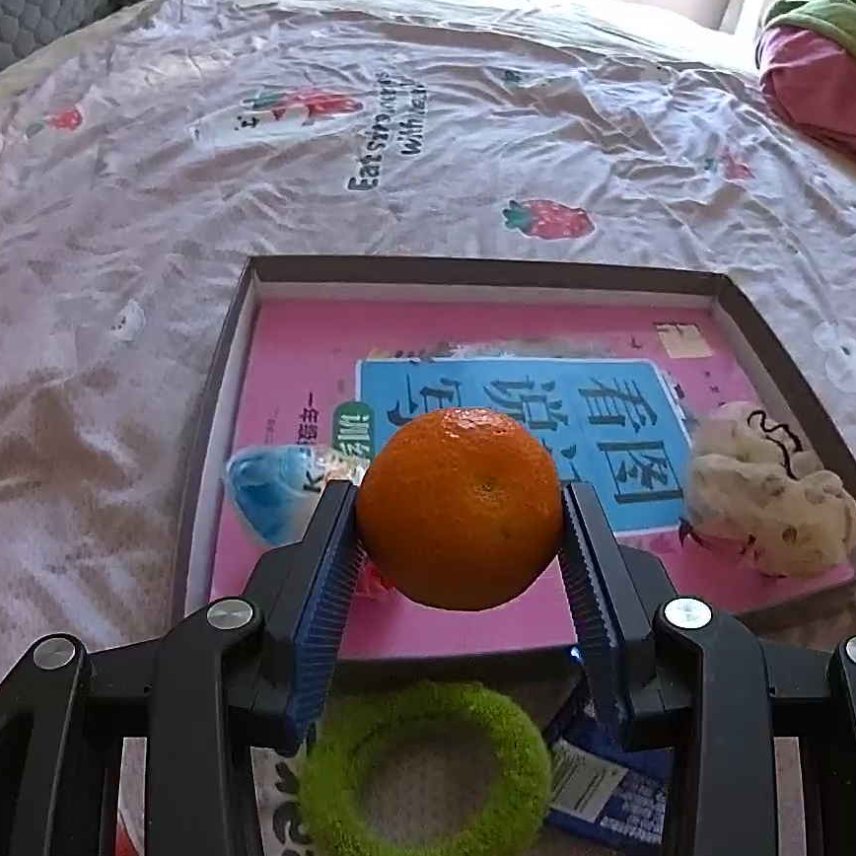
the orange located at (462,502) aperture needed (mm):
37
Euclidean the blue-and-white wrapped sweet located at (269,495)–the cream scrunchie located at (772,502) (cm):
18
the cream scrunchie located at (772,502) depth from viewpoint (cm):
21
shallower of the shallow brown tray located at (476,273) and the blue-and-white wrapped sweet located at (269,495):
blue-and-white wrapped sweet
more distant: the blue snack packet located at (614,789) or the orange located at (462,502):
blue snack packet
